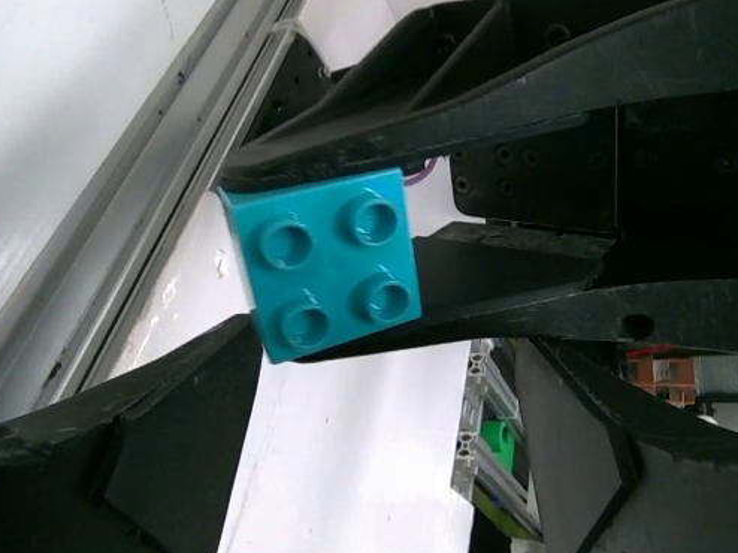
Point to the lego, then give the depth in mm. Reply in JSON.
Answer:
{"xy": [320, 268], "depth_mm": 109}

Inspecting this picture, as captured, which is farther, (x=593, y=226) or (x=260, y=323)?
(x=593, y=226)

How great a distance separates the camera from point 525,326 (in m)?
0.128

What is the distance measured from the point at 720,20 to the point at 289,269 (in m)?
0.089

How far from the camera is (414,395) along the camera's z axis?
2.249 ft

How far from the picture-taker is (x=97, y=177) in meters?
0.355

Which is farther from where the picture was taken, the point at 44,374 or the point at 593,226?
the point at 44,374

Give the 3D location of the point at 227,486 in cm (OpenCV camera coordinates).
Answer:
(-3.0, 4.5, 13.0)

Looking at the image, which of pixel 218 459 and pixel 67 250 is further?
pixel 67 250

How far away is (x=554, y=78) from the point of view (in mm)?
105

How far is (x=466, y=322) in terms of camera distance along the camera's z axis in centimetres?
12.5

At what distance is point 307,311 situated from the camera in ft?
0.367

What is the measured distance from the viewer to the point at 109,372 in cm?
34.2

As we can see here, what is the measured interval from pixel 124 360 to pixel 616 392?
0.317 m

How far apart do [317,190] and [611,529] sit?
7.0cm

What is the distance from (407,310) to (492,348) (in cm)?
82.0

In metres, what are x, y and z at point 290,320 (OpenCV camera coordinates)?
(-0.014, 0.008, 0.111)

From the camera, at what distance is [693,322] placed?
0.126 m
